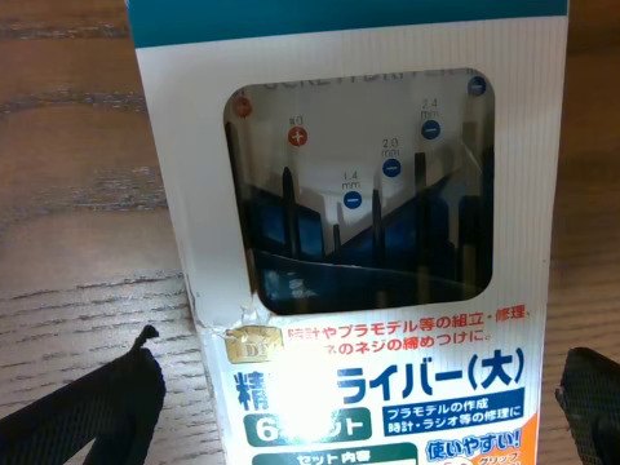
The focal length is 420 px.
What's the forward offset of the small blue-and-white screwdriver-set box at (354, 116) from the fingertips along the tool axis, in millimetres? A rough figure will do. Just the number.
16
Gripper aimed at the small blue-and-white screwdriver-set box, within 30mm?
no
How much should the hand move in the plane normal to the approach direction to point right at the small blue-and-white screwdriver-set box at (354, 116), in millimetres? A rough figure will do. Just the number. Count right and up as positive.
-1, 57
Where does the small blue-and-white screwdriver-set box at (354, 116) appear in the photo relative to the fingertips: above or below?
above
